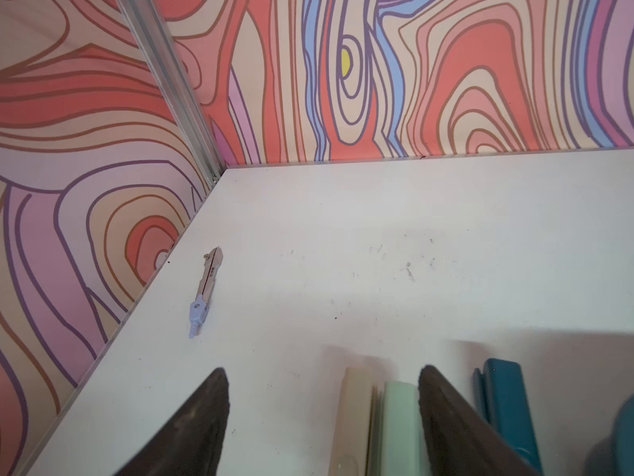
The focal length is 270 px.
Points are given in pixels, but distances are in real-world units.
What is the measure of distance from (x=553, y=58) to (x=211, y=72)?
487 millimetres

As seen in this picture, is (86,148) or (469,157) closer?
(86,148)

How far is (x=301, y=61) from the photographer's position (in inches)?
15.58

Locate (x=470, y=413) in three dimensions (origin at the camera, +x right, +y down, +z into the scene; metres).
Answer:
(0.041, 0.044, 0.071)

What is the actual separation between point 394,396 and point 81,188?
14.68 inches

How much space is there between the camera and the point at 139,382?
0.821 ft

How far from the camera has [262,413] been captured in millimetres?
214

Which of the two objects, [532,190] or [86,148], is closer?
[86,148]

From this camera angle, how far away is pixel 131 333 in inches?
11.38

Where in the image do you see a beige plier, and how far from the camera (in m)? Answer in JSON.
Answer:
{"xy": [354, 411], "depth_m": 0.174}

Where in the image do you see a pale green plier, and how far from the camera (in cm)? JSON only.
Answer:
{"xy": [399, 420], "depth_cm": 16.6}

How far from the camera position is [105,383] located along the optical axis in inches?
10.07

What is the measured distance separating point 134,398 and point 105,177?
242 mm

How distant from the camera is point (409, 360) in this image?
22.3 centimetres

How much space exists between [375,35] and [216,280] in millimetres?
370

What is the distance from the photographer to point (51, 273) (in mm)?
273

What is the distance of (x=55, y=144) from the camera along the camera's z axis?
0.278 metres

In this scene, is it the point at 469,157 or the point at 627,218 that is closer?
the point at 627,218

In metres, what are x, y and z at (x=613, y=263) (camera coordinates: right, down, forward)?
(0.282, 0.023, 0.250)
